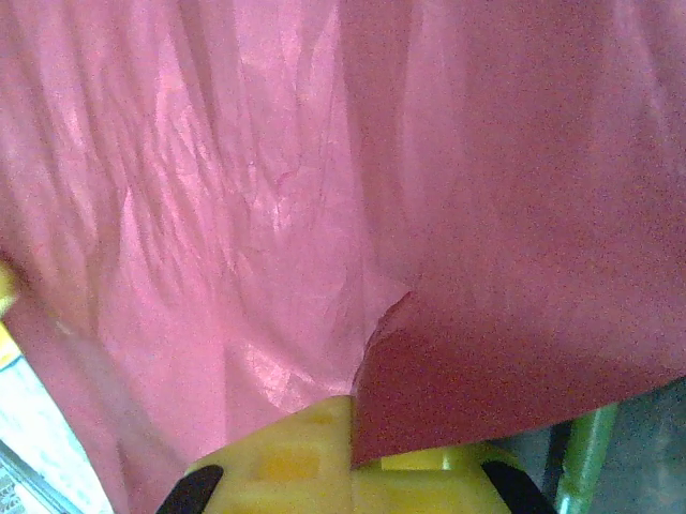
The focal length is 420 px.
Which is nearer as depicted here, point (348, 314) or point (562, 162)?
point (562, 162)

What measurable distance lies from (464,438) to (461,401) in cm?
1.1

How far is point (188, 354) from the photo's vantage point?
0.499 ft

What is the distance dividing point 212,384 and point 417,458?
3.87 inches

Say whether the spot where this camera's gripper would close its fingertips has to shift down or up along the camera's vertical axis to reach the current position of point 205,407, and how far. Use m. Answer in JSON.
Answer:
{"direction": "down", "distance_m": 0.022}

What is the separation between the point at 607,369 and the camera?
0.229 feet

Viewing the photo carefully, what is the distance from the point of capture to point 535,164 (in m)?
0.068

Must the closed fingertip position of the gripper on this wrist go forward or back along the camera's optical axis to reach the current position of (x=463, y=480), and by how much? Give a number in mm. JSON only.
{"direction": "back", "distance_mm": 35}

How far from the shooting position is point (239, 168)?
0.342ft

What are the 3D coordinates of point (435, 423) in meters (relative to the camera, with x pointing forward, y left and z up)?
(0.075, -0.016, -0.030)

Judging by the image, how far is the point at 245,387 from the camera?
0.135 meters

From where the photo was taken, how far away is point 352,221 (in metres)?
0.093

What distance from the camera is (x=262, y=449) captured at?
0.226 feet

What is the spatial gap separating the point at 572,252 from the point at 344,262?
4.8 centimetres

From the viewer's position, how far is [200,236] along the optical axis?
0.405 ft

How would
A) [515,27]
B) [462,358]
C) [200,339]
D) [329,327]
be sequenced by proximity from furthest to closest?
1. [200,339]
2. [329,327]
3. [462,358]
4. [515,27]

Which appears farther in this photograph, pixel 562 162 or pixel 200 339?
pixel 200 339

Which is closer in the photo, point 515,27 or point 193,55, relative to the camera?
point 515,27

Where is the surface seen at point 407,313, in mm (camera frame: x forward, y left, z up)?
(91, -13, -12)

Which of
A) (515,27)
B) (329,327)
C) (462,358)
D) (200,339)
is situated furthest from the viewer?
(200,339)

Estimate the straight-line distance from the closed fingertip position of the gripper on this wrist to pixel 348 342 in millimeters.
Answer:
18

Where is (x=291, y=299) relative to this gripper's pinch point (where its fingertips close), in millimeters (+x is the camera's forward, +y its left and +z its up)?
(17, 16, 24)

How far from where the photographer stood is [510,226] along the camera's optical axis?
74 millimetres

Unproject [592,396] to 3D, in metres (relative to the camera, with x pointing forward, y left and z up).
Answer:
(0.072, -0.043, -0.024)

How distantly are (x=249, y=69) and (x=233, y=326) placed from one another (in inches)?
2.93

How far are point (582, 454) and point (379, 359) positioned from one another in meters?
0.042

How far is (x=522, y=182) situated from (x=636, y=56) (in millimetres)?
23
